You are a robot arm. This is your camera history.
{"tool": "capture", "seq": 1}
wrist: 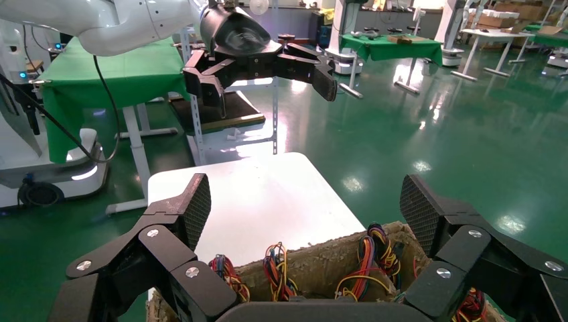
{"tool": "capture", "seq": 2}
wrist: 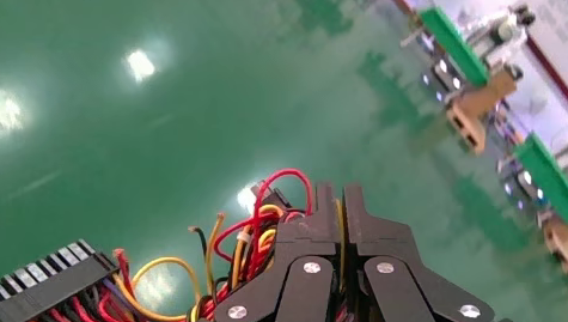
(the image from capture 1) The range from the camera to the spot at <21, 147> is 145.0 cm.
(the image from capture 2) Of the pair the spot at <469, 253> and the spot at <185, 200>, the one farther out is the spot at <469, 253>.
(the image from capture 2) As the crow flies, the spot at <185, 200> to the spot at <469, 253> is 251.8 cm.
